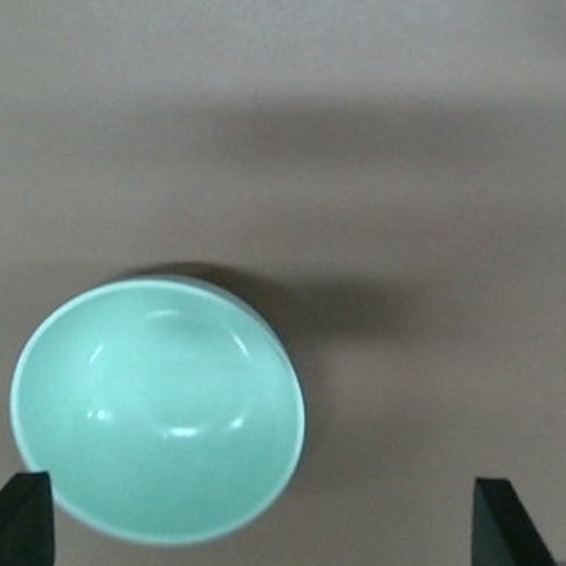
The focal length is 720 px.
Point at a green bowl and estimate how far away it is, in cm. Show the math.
Location: (157, 404)
Edge pixels: (157, 277), (157, 544)
Apparent size = 544 − 277 = 267 px
Real size ≈ 12.9 cm
Depth = focal length × real size ÷ apparent size = 720 × 12.9 ÷ 267 = 34.8 cm
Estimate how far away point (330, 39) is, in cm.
32.9
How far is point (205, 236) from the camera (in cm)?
35.5
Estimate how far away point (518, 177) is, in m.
0.345
